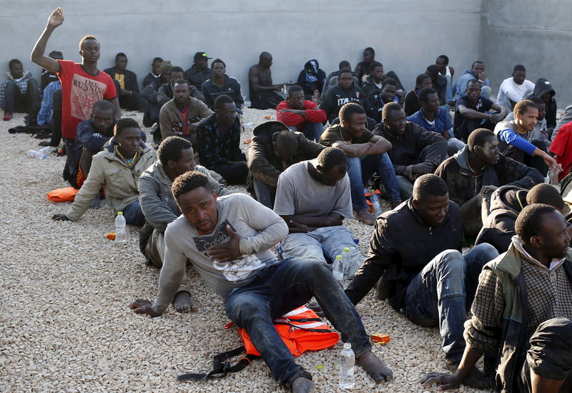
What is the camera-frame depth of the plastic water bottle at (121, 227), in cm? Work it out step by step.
Opposite edges: (120, 211), (121, 242)
Real span parallel to the image plane ≈ 33.8 cm
Span in the image = √((121 − 120)² + (242 − 211)²) = 31 px
Focal length ≈ 660 px
Distance = focal length × real span ÷ span in the image = 660 × 33.8 ÷ 31 = 719.6 cm
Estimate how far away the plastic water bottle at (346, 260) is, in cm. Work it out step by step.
Opposite edges: (345, 247), (347, 277)
Real span parallel to the image plane ≈ 28.8 cm
Span in the image = √((347 − 345)² + (277 − 247)²) = 30 px
Distance = focal length × real span ÷ span in the image = 660 × 28.8 ÷ 30 = 633.6 cm
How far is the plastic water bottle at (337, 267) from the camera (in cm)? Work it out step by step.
Opposite edges: (339, 254), (340, 283)
Real span parallel to the image plane ≈ 26.9 cm
Span in the image = √((340 − 339)² + (283 − 254)²) = 29 px
Distance = focal length × real span ÷ span in the image = 660 × 26.9 ÷ 29 = 612.2 cm
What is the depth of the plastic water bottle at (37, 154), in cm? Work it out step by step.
Opposite edges: (27, 153), (46, 156)
Real span parallel to the image plane ≈ 31.6 cm
Span in the image = √((46 − 27)² + (156 − 153)²) = 19 px
Distance = focal length × real span ÷ span in the image = 660 × 31.6 ÷ 19 = 1097.7 cm
